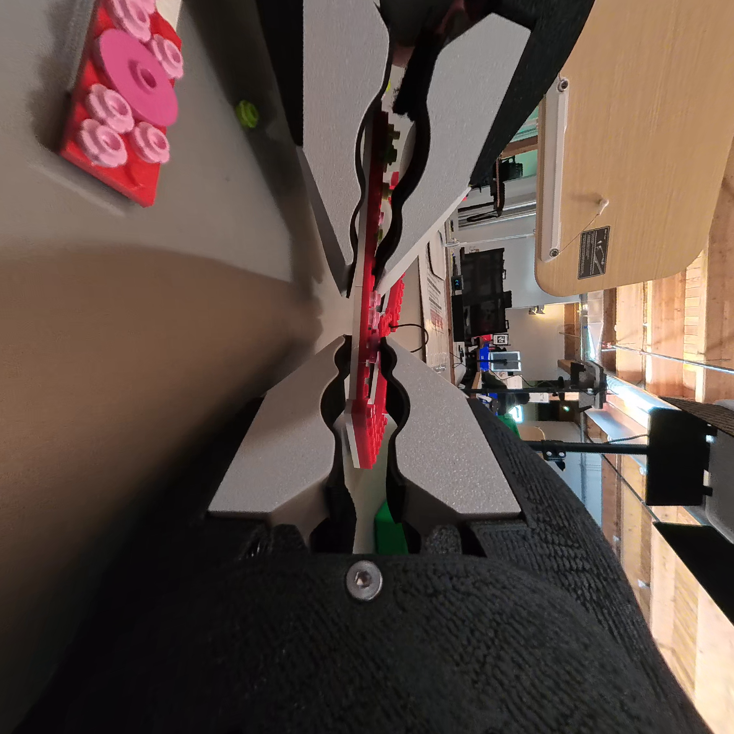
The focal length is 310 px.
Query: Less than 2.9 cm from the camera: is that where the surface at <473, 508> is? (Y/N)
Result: N.
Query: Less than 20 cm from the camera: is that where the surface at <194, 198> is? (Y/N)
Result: Y.
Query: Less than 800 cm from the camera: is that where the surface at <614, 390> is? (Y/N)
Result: Y.
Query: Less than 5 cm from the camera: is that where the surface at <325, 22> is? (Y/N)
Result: N.
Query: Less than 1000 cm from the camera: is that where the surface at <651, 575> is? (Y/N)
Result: Y.
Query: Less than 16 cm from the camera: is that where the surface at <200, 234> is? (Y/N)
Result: Y.
